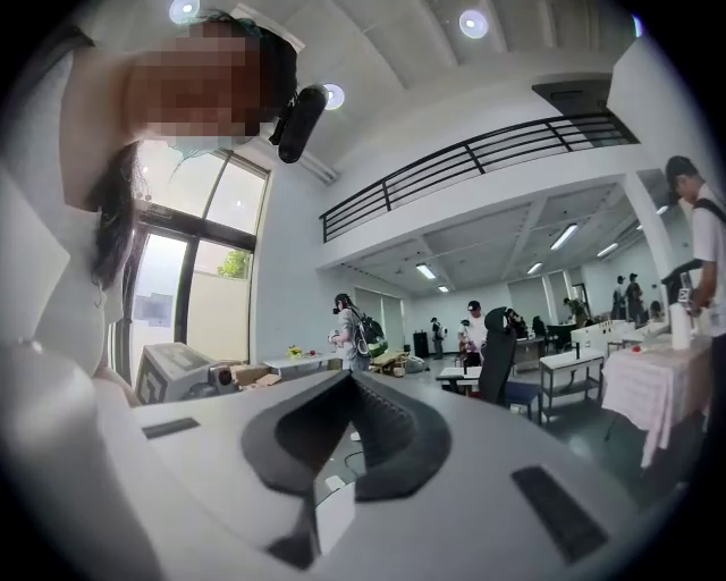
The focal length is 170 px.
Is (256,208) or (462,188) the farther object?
(256,208)

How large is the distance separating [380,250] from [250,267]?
213.6 cm

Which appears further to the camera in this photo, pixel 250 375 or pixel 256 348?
pixel 256 348

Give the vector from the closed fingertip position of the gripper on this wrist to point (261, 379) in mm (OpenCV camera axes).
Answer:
(-1039, 927, 1476)

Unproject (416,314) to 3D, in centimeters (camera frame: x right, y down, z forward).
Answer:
(185.7, 83.1, 526.7)

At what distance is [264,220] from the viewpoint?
237.2cm

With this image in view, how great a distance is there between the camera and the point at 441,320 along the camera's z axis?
190.10 inches

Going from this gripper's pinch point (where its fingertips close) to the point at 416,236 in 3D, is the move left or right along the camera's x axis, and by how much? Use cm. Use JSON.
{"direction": "right", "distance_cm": 82.4}

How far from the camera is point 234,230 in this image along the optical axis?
2124 millimetres

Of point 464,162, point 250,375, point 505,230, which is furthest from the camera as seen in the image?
point 505,230

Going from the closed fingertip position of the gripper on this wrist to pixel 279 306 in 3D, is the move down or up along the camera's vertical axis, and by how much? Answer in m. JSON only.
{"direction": "down", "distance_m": 0.208}

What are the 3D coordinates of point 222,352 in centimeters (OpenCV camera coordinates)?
(-174.1, 81.7, 179.4)

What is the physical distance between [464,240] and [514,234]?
93.9 centimetres

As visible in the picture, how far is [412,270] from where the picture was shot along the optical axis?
386.8 cm

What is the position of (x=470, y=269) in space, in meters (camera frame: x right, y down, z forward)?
(2.807, -0.486, 3.858)

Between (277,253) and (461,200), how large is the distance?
8.559 feet

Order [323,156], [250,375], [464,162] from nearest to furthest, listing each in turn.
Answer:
[250,375]
[464,162]
[323,156]

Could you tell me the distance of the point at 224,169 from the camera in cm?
200.4

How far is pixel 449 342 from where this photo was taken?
461.2 cm

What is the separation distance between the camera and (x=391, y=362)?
3.32 meters

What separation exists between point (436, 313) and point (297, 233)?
4.40m

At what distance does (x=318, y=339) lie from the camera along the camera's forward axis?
8.948 feet

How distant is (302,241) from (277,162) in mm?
1690

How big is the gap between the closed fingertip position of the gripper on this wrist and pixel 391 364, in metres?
3.61

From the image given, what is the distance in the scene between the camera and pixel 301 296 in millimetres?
2655

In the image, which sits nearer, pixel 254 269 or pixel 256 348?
pixel 256 348

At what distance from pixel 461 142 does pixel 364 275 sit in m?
3.18
